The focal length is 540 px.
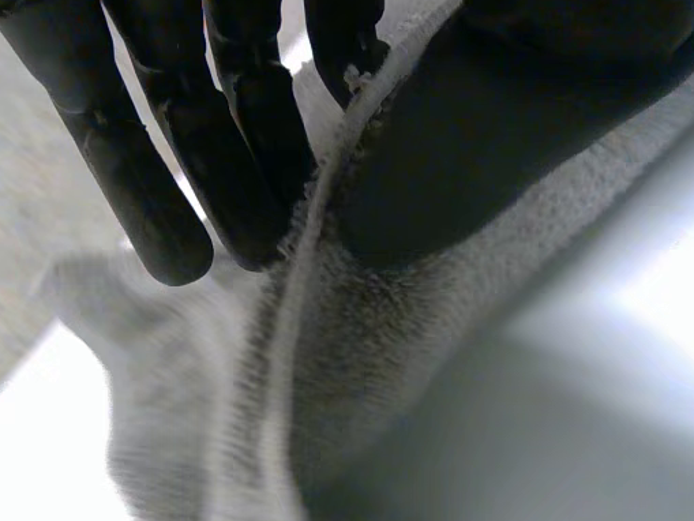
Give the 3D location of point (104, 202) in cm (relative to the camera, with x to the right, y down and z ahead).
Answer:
(-28.0, -6.7, 60.4)

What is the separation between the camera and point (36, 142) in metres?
0.56

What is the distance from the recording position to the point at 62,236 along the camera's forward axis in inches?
23.01

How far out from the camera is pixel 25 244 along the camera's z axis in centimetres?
56.6

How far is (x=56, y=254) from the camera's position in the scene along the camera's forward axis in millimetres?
583

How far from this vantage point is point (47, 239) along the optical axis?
57.6 centimetres

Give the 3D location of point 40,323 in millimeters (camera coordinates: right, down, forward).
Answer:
(-347, 72, 584)

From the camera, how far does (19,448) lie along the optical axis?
17.73 inches

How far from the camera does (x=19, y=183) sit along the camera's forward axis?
55.6 centimetres

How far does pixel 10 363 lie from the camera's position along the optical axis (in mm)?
572

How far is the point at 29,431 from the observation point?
1.513 ft
